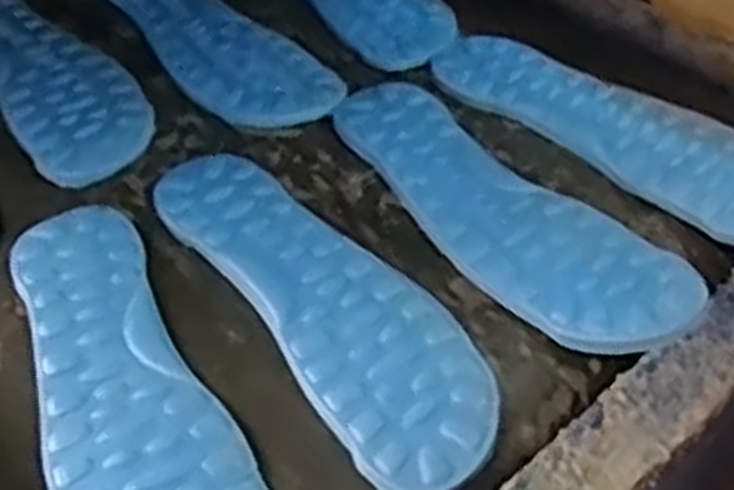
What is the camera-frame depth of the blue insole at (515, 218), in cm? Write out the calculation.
Opposite edges: (334, 113), (677, 337)
Physical size parallel to the image plane ~ 22.9 cm
Size in the image = sqrt((677 - 334)**2 + (337 - 113)**2) = 410 px
Focal length ~ 1100 px
Distance = focal length * physical size / size in the image = 1100 * 22.9 / 410 = 61.4 cm
